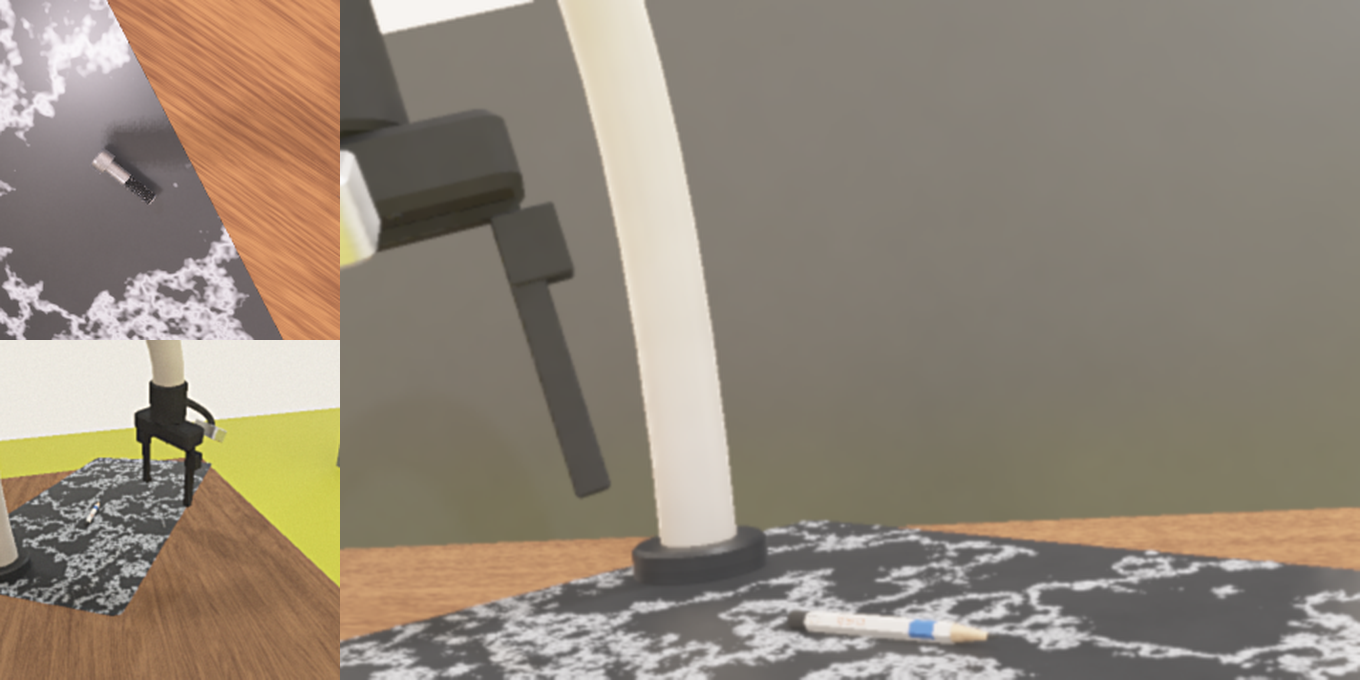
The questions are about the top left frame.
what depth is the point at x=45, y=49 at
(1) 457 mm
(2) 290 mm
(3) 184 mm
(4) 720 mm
(3)
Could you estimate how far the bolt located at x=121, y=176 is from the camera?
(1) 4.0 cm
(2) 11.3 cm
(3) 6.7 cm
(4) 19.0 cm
(4)
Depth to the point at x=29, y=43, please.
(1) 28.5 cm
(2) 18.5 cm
(2)
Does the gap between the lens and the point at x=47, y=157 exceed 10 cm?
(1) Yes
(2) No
(1)
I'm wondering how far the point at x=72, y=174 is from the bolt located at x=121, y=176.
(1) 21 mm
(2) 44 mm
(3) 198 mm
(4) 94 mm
(1)
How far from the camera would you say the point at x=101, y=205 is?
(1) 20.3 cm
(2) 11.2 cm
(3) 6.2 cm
(1)
